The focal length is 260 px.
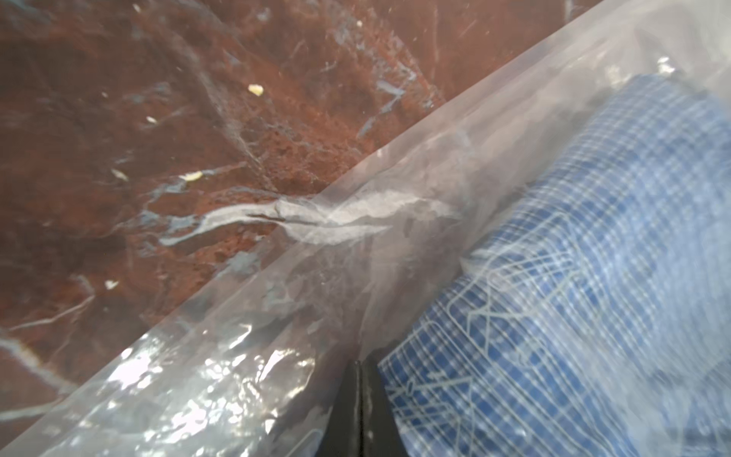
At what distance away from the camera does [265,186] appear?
97 millimetres

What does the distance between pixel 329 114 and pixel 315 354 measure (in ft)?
0.307

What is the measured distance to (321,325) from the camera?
109 millimetres

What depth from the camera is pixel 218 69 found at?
0.290ft

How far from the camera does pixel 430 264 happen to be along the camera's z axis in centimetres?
12.2

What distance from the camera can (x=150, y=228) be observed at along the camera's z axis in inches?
3.45

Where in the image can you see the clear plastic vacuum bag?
(494, 301)

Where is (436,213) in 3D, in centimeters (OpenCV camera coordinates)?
(3.4, -0.6, 12.0)

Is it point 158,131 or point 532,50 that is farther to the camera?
point 532,50

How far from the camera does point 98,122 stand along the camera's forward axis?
80 millimetres

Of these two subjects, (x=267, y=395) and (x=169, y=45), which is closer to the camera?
(x=169, y=45)

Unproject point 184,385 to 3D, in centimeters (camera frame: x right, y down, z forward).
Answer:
(-6.8, 5.6, 9.6)

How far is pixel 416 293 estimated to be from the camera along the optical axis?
121mm

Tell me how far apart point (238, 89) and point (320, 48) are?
34 millimetres

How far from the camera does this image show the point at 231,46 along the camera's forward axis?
0.089m

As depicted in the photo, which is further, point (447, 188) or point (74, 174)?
point (447, 188)

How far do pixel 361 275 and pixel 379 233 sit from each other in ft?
0.061

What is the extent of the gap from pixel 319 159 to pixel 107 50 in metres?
0.071
